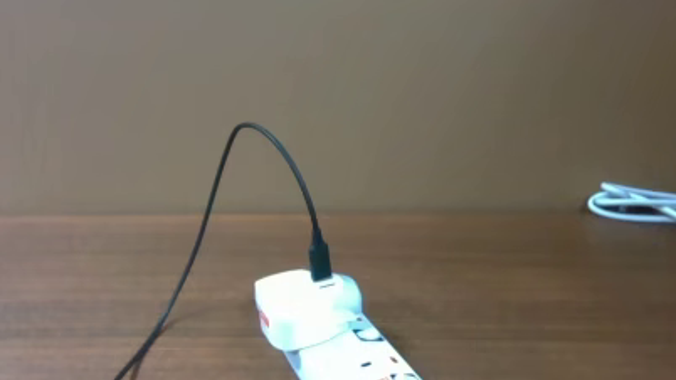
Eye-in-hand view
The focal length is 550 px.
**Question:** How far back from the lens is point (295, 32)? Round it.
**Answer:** Maybe 57 centimeters.

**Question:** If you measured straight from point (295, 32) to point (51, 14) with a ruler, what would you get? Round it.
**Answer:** 24 centimeters or so.

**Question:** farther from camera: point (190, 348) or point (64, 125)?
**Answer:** My answer is point (64, 125).

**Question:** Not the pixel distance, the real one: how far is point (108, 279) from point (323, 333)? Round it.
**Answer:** Roughly 25 centimeters.

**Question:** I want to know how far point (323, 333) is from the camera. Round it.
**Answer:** The camera is 37 centimeters from point (323, 333).

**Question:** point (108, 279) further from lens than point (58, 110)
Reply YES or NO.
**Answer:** NO

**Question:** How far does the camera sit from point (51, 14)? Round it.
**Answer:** 57 centimeters, roughly.

